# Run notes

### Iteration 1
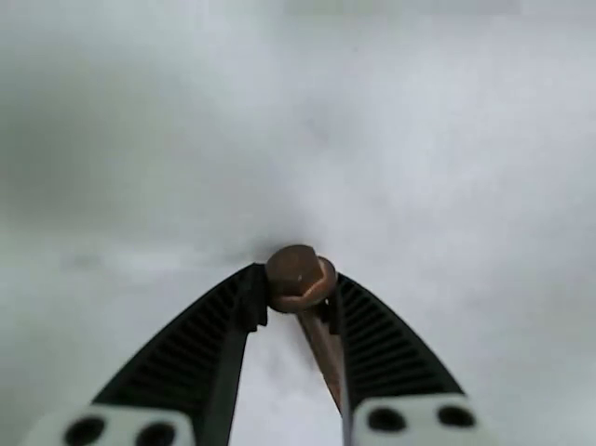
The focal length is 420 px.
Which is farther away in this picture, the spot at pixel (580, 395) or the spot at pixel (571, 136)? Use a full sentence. Of the spot at pixel (580, 395) and the spot at pixel (571, 136), the one farther from the camera is the spot at pixel (580, 395).
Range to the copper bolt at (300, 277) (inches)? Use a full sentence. From where the picture was taken, the copper bolt at (300, 277) is about 4.5 inches away.
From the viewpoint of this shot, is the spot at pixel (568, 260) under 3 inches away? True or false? False.
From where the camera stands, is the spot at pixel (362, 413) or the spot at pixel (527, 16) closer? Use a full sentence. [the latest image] Comparing the spot at pixel (362, 413) and the spot at pixel (527, 16), the smaller distance from the camera belongs to the spot at pixel (362, 413).

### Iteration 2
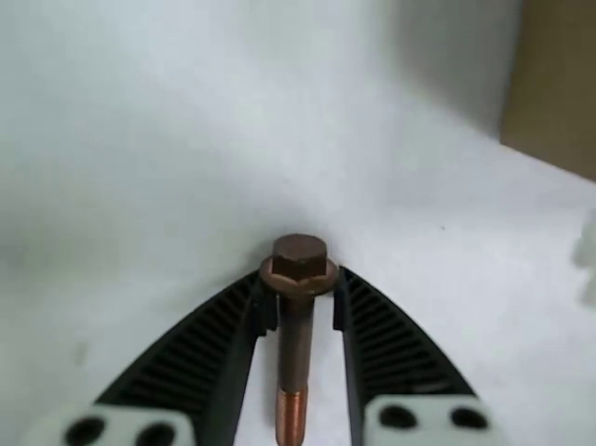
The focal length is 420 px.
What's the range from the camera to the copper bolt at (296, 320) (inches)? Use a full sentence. Looking through the camera, the copper bolt at (296, 320) is about 4.6 inches away.
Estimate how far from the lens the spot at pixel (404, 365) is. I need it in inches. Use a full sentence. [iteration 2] Seen from the camera, the spot at pixel (404, 365) lies at a depth of 3.4 inches.

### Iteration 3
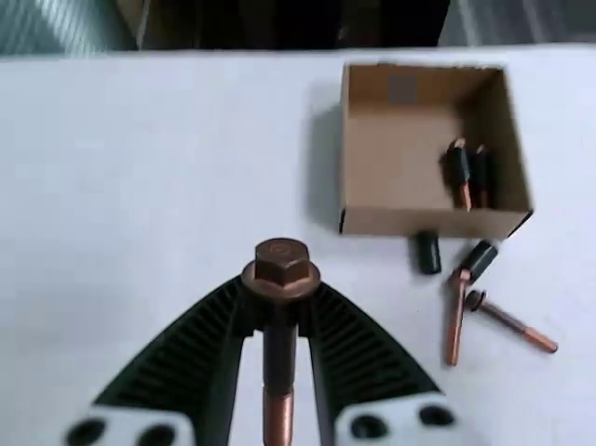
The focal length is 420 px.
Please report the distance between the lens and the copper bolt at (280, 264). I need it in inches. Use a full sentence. From the lens, the copper bolt at (280, 264) is about 4.3 inches away.

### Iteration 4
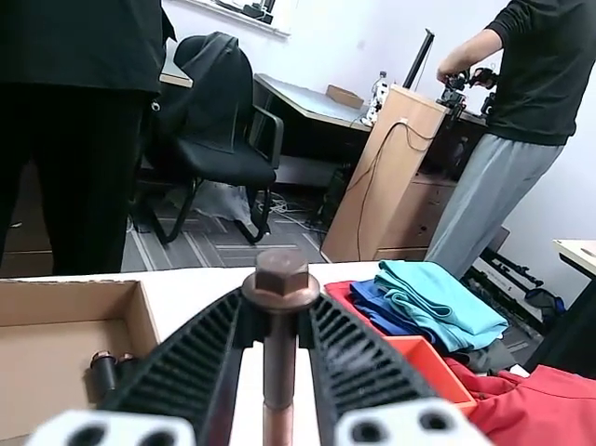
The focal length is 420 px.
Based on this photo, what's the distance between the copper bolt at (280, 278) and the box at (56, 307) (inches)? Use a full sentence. The segment joining the copper bolt at (280, 278) and the box at (56, 307) has a length of 14.2 inches.
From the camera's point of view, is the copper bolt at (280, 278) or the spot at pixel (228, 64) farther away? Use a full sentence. Between the copper bolt at (280, 278) and the spot at pixel (228, 64), the one that lies farther from the camera is the spot at pixel (228, 64).
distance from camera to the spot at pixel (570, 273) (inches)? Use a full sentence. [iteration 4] The spot at pixel (570, 273) appears at a camera distance of 84.0 inches.
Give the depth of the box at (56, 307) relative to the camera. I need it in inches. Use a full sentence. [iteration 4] From the lens, the box at (56, 307) is about 15.4 inches away.
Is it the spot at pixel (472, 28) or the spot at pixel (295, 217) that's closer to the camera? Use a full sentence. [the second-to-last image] Depth-wise, of the spot at pixel (472, 28) and the spot at pixel (295, 217), the nearer is the spot at pixel (295, 217).
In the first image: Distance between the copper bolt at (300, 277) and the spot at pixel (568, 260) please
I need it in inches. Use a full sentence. The spot at pixel (568, 260) lies at a distance from the copper bolt at (300, 277) of about 3.5 inches.
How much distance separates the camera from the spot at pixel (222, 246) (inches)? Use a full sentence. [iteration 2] The spot at pixel (222, 246) appears at a camera distance of 5.0 inches.
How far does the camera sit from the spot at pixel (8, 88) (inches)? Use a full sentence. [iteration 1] The camera is separated from the spot at pixel (8, 88) by 4.1 inches.
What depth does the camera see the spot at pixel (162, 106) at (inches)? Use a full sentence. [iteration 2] The spot at pixel (162, 106) appears at a camera distance of 4.5 inches.
